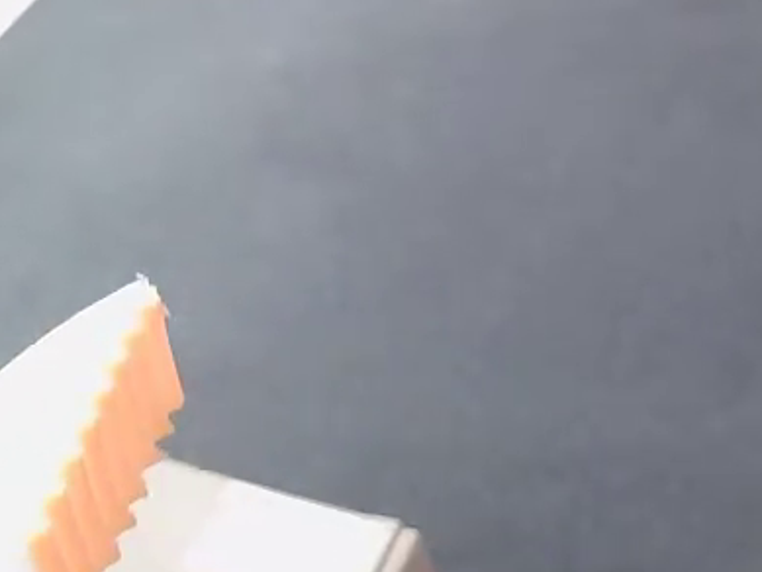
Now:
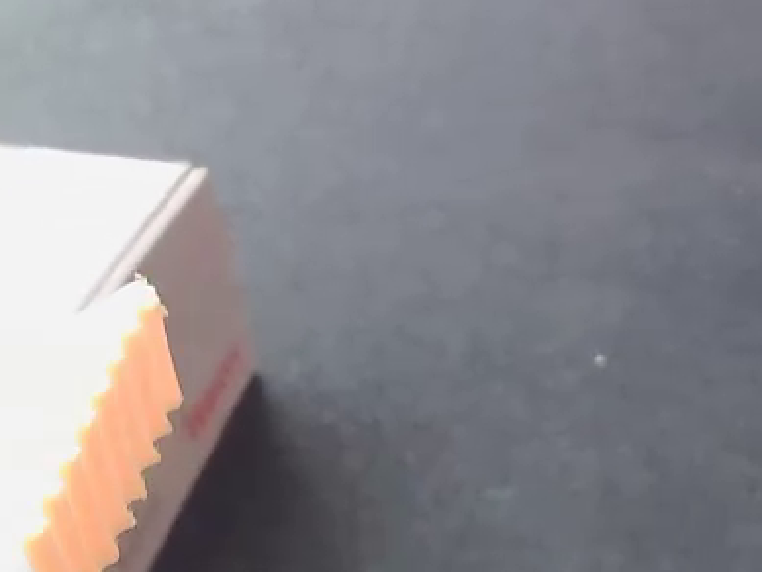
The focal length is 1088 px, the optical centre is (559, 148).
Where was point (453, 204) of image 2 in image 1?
[637, 455]
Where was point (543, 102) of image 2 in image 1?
[722, 319]
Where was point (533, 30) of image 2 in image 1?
[710, 212]
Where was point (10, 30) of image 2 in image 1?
[161, 172]
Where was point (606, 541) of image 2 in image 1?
out of view
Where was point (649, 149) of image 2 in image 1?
out of view
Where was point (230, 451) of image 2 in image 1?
out of view
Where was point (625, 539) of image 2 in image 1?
out of view
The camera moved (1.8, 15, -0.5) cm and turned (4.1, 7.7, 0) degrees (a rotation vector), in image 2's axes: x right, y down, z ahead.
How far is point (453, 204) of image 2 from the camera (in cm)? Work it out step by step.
Match in image 1: (637, 455)
Lens distortion: too large to triangulate
Depth ≈ 47.3 cm
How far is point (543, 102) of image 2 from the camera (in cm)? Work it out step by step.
Match in image 1: (722, 319)
Lens distortion: small
Corrected for the turn = (722, 319) rotated by (-4.1, -7.7, 0) degrees = (576, 398)
Disparity in y = 398 - 102 = 296 px
Pixels from centre = 398 - 148 = 250 px
Depth = (focal length * move down - pixels from centre * move ahead) / disparity = (1088 * 15 - 250 * (-0.5)) / 296 = (16320 - (-125)) / 296 = 16445 / 296 = 55.6 cm
